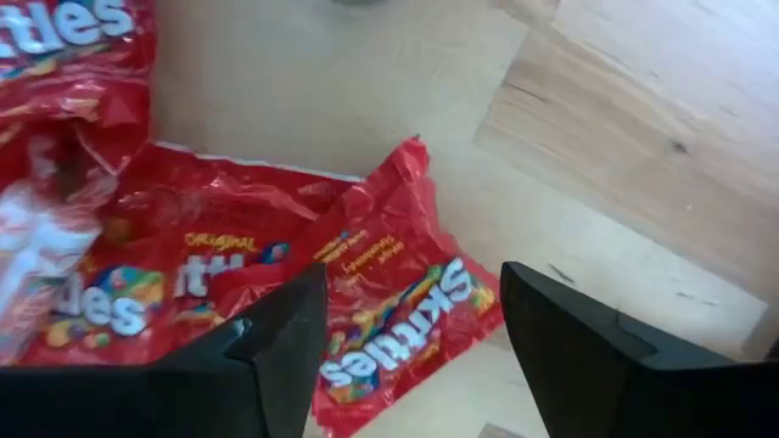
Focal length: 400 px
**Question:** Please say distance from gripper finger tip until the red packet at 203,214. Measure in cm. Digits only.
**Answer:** 6.7

